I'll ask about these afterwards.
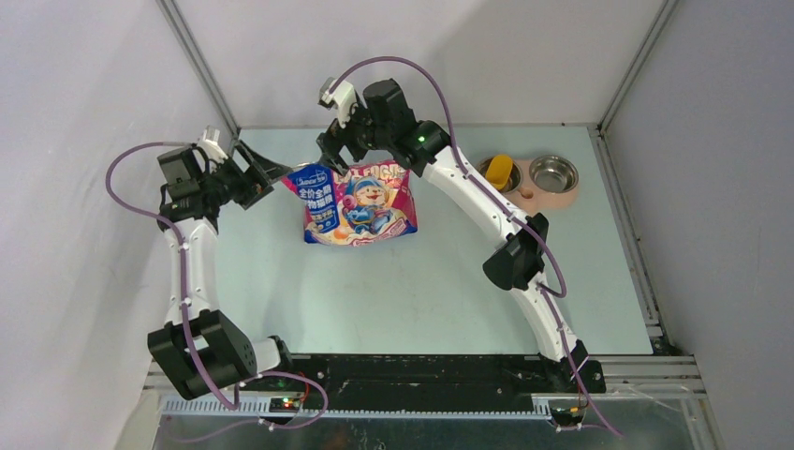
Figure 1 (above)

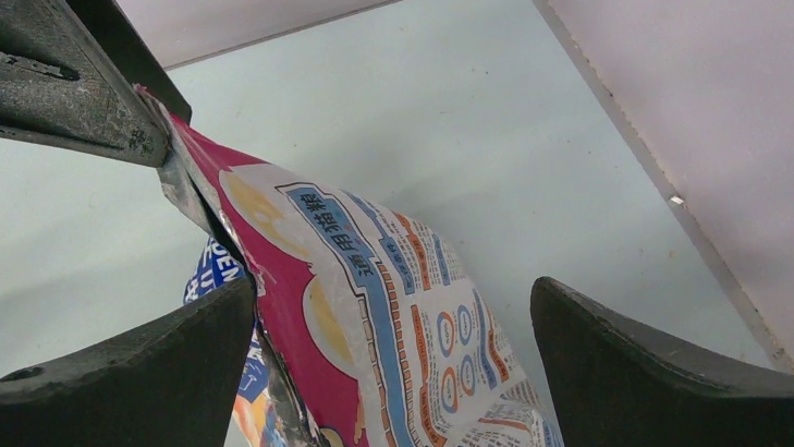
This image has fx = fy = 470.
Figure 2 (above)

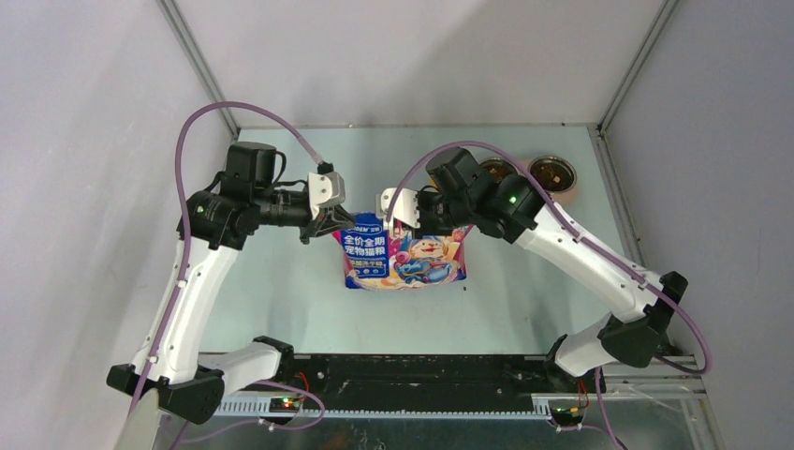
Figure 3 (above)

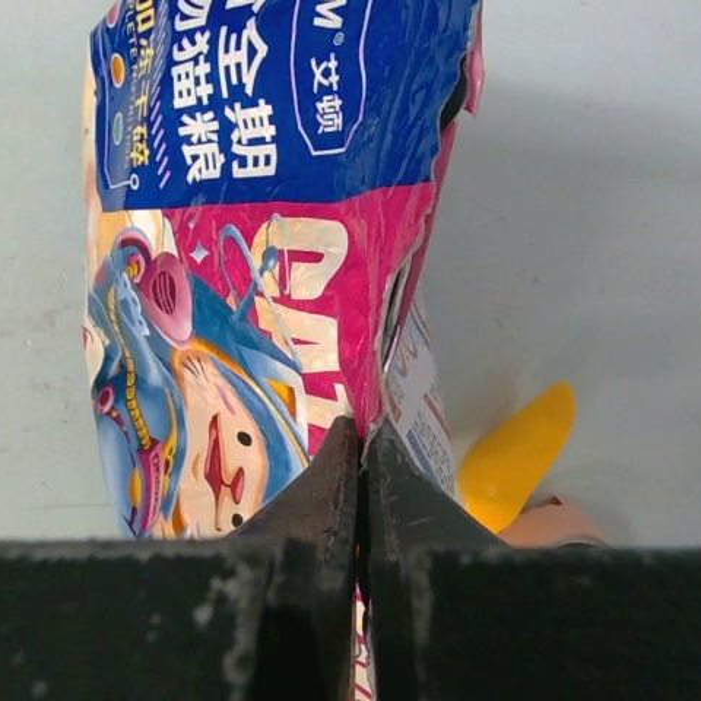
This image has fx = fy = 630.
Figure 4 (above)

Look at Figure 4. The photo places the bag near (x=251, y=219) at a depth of 16.2 centimetres.
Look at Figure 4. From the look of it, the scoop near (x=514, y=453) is 46.0 centimetres from the camera.
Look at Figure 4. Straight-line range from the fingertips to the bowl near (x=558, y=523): 40.2 centimetres.
